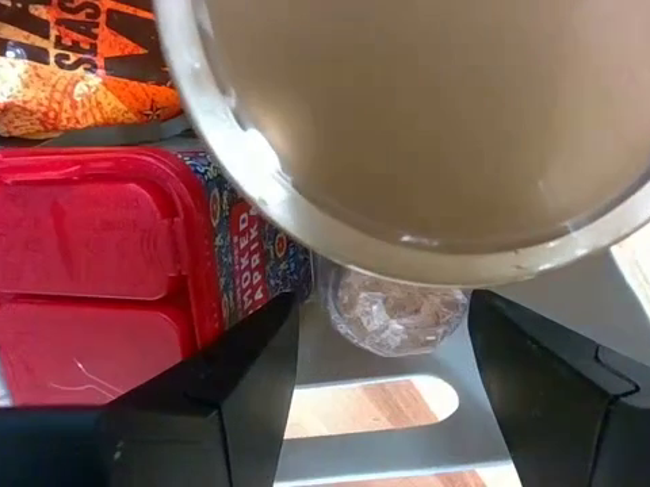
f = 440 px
Input: So how far away from us is the surface at (x=612, y=380) in this picture?
A. 60 mm
B. 129 mm
Output: A. 60 mm
Input: Can you tell how far the surface at (x=585, y=403) is from the camera?
A. 38 mm
B. 61 mm
C. 99 mm
Output: B. 61 mm
Input: the depth at the surface at (x=229, y=295)?
A. 33 mm
B. 20 mm
C. 84 mm
D. 53 mm
Output: C. 84 mm
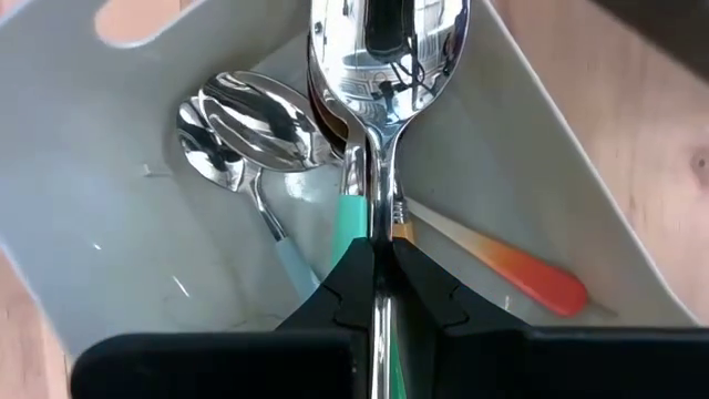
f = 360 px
Input: So how far away from us is the surface at (x=644, y=237) in this picture?
A. 226 mm
B. 148 mm
Output: B. 148 mm
Input: Can you tell how far the surface at (x=411, y=26) is from the camera?
A. 91 mm
B. 217 mm
C. 59 mm
D. 141 mm
Output: A. 91 mm
Input: the depth at the surface at (x=677, y=247)?
A. 146 mm
B. 268 mm
Output: A. 146 mm
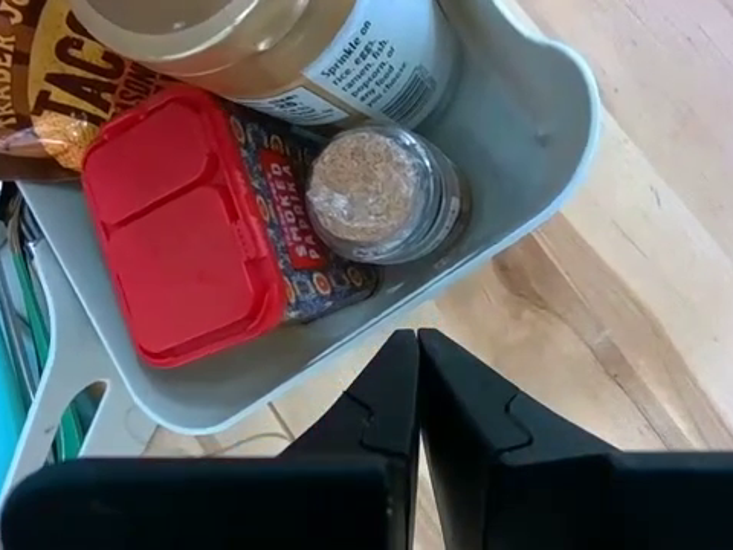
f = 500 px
Input: So how far away from us is the surface at (x=578, y=353) in this picture?
A. 46 mm
B. 89 mm
C. 172 mm
Output: C. 172 mm
Input: Can you tell how far the surface at (x=660, y=152) is from the camera?
A. 160 mm
B. 261 mm
Output: A. 160 mm
Input: the depth at the surface at (x=214, y=54)?
A. 198 mm
B. 96 mm
Output: B. 96 mm
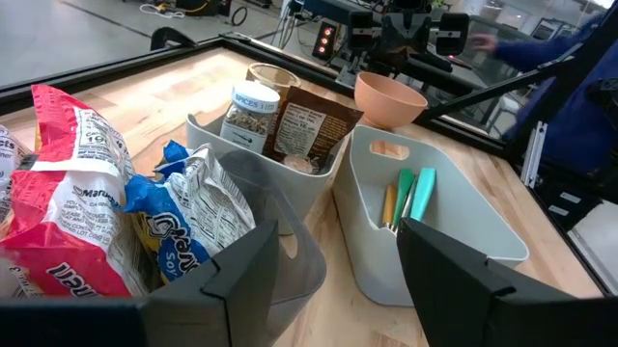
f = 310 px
Input: So how far away from us is the surface at (x=175, y=180) in this picture?
A. 183 mm
B. 45 mm
C. 91 mm
D. 371 mm
Output: A. 183 mm
Input: Can you tell how far the surface at (x=246, y=289) is from the camera?
A. 70 mm
B. 140 mm
Output: A. 70 mm
Input: the depth at the surface at (x=502, y=190)?
A. 304 mm
B. 575 mm
C. 1090 mm
D. 2064 mm
Output: B. 575 mm
